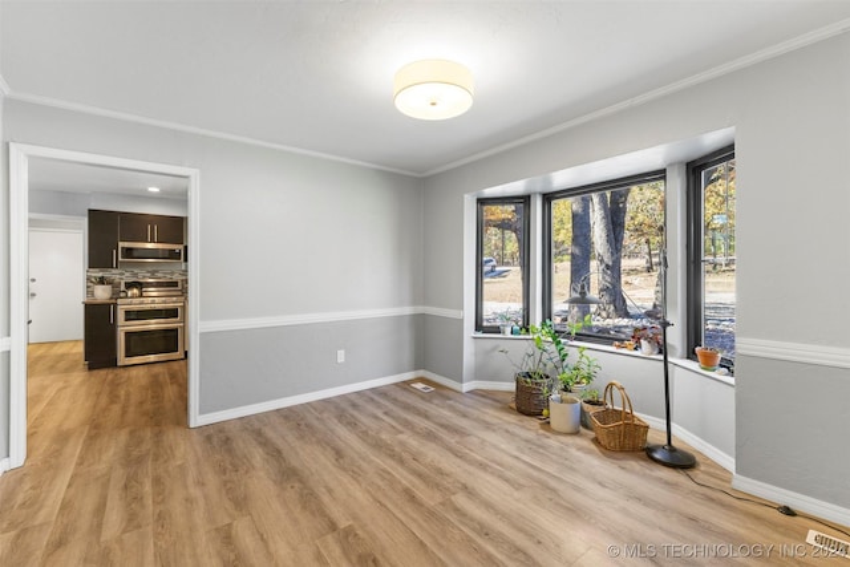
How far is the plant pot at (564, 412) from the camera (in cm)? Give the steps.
Endpoints: (565, 395), (565, 434)
Real size ≈ 30.7 cm
Size in pixels = 434 − 395 = 39 px
Focal length ≈ 370 px
Distance = focal length × real size / size in pixels = 370 × 30.7 / 39 = 291.3 cm
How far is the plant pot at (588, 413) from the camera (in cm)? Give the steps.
Endpoints: (592, 399), (592, 429)
Real size ≈ 25.1 cm
Size in pixels = 429 − 399 = 30 px
Distance = focal length × real size / size in pixels = 370 × 25.1 / 30 = 309.6 cm
